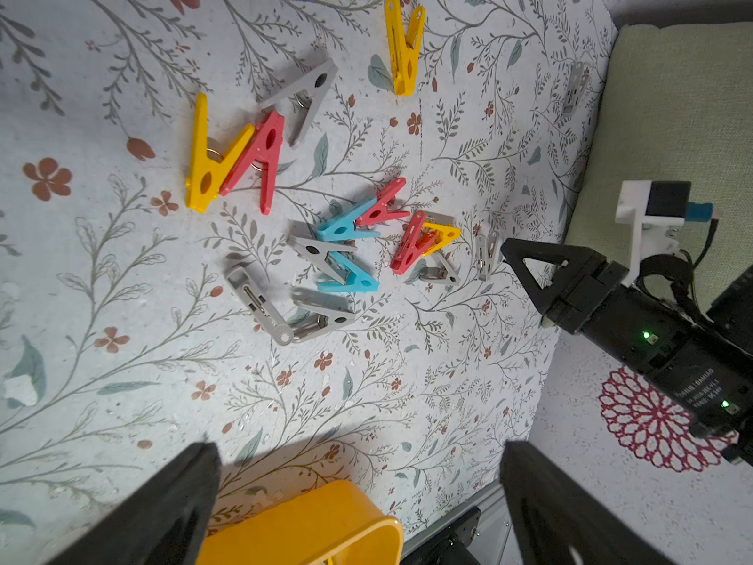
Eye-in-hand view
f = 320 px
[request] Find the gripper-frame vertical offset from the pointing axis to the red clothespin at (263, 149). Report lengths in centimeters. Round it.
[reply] 7 centimeters up
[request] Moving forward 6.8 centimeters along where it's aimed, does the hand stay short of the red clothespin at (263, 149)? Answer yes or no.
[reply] yes
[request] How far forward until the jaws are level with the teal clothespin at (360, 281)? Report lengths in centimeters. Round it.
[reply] 17 centimeters
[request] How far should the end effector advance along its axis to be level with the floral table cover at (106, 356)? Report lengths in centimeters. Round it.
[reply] 7 centimeters
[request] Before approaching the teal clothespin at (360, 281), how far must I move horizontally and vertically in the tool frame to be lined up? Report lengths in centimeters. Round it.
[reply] 1 centimeter left, then 3 centimeters down
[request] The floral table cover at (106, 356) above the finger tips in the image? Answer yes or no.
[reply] yes
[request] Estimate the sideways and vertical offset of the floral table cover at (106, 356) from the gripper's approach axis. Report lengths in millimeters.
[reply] 143 millimeters left, then 25 millimeters down
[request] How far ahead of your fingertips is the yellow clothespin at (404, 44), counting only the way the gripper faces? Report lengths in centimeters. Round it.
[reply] 21 centimeters
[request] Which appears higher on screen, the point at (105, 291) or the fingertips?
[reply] the point at (105, 291)
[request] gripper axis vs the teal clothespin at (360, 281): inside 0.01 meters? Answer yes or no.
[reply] no
